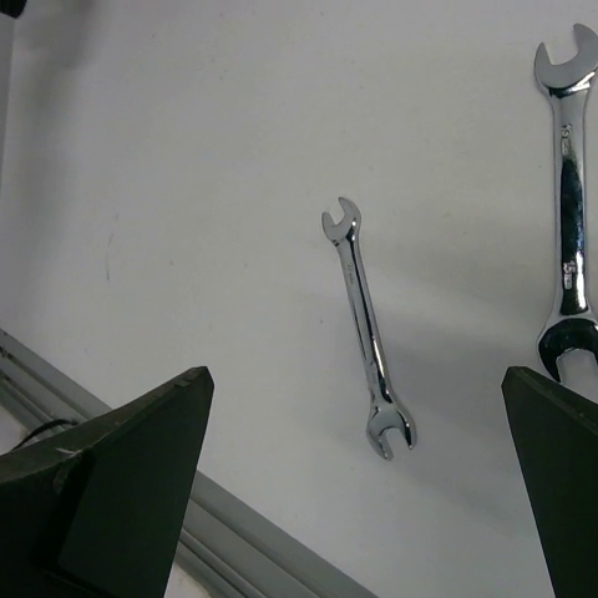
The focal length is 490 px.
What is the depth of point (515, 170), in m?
0.23
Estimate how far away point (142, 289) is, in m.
0.41
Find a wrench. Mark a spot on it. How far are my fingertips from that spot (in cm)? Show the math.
Where the fingertips would meet: at (355, 379), depth ≈ 14.9 cm
Wrench: at (388, 414), depth ≈ 27.4 cm
Forward = object depth − fingertip depth = 27.4 − 14.9 = 12.5 cm
Right of the fingertips ≈ 1.6 cm
Down from the fingertips ≈ 3.9 cm
Straight-line distance = √(forward² + right² + down²) = √(12.5² + 1.6² + 3.9²) = 13.2 cm
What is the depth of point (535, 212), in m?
0.23
